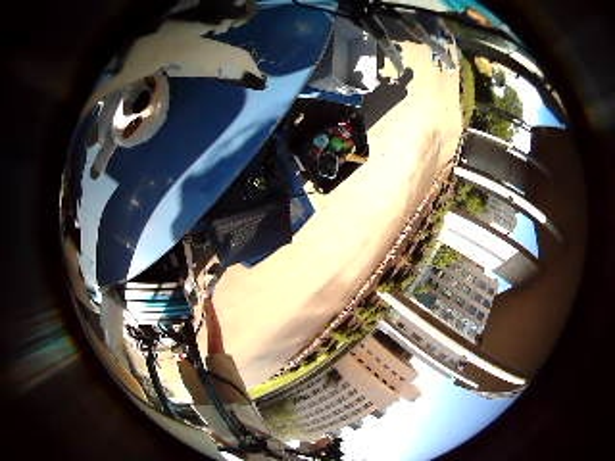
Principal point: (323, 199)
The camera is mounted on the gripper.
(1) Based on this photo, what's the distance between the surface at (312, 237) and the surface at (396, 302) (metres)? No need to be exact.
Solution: 4.1 meters
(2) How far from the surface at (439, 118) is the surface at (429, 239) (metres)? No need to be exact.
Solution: 4.0 meters
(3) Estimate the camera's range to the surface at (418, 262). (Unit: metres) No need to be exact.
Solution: 4.3 meters
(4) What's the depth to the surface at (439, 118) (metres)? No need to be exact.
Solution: 2.6 meters
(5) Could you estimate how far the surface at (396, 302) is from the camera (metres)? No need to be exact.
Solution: 3.7 meters
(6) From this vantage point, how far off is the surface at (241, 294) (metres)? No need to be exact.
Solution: 1.2 meters
